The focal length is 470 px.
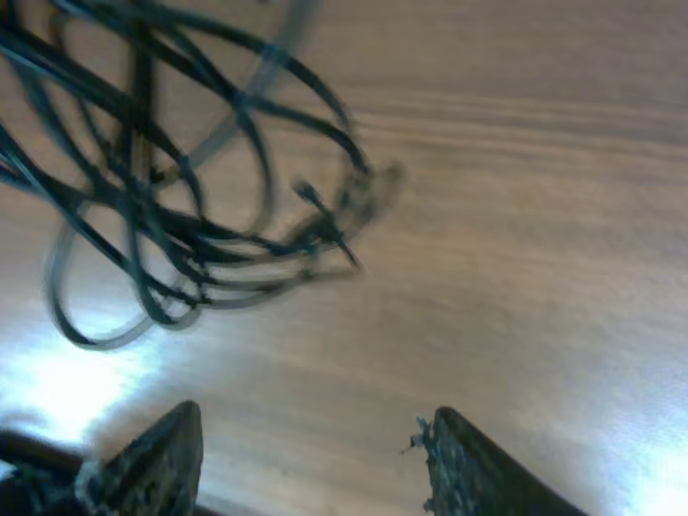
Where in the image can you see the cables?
(179,215)

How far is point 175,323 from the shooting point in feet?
1.290

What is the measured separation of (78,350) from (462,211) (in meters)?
0.369

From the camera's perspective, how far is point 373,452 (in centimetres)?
34.4

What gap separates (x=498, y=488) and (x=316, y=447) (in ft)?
1.044

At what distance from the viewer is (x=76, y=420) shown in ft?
1.409

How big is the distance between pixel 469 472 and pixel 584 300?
26.4 cm

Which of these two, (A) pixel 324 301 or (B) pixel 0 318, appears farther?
(B) pixel 0 318

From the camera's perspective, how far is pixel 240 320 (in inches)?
14.75

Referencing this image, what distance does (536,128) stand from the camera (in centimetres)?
30.7

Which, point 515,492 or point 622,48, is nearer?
point 515,492

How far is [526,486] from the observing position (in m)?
0.064

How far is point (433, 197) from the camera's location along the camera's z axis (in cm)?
32.8

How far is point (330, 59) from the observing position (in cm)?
34.8

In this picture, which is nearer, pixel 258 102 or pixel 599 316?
pixel 599 316

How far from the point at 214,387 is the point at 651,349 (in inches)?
12.35

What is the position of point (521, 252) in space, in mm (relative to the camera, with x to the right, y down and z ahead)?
(116, -3, 312)

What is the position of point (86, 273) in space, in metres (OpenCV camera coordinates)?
(-0.241, 0.014, 0.422)
